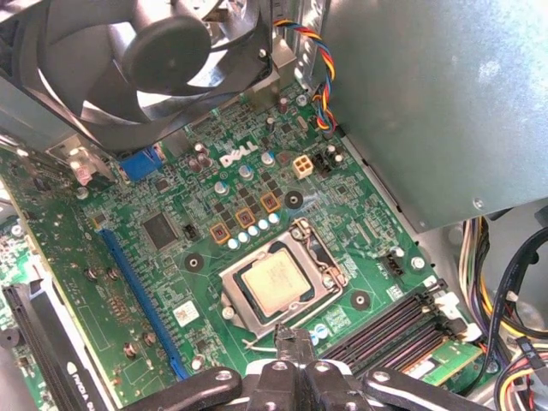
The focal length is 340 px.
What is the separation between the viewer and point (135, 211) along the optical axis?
0.217 metres

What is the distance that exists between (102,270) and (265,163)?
112 millimetres

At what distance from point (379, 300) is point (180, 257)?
0.127 m

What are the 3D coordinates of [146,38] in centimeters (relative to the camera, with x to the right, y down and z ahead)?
(-4.4, -5.9, 11.5)

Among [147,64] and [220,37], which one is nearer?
[147,64]

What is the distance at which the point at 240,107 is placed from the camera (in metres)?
0.231

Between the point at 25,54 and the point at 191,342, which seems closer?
the point at 25,54

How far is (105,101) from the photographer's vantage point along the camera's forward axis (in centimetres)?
14.1

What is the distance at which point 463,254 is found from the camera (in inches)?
8.16

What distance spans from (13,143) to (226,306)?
141mm

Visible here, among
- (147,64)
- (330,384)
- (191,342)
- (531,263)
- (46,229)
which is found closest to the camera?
(330,384)

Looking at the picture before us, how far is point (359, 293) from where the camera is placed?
0.209 metres

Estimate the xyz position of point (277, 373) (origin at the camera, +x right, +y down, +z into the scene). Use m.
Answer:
(0.001, 0.046, 0.094)

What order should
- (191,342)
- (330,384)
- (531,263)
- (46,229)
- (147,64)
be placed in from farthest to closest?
(531,263)
(191,342)
(46,229)
(147,64)
(330,384)

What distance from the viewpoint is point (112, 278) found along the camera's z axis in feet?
0.596

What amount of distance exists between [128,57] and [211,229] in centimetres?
11.3

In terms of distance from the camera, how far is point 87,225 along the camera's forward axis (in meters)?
0.193

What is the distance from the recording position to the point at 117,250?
204 millimetres

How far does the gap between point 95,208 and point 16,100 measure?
0.285ft

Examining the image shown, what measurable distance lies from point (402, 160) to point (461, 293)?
0.100 metres

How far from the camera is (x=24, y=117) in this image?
6.09 inches

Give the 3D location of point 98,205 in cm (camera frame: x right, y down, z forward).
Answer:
(-11.4, -0.3, 21.8)

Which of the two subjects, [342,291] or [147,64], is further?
[342,291]
